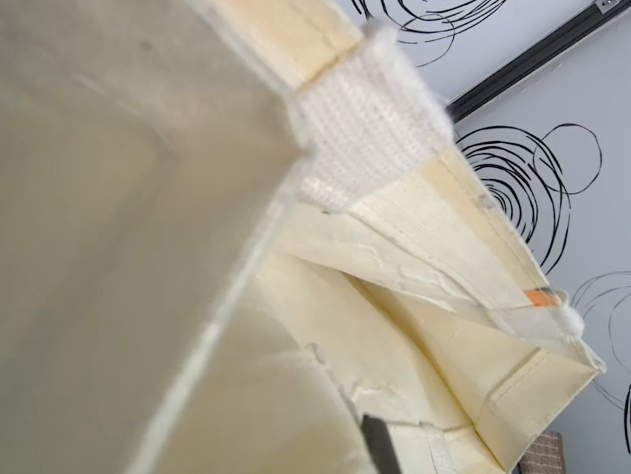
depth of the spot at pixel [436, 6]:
66.5 cm
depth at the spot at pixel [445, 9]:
67.6 cm
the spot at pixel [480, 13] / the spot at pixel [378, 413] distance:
69.1 cm
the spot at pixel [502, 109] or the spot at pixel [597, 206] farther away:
The spot at pixel [502, 109]
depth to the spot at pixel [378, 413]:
20.5 cm
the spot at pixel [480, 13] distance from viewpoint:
69.8 cm
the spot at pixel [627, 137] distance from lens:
70.9 cm
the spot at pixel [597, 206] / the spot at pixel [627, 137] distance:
11.9 cm
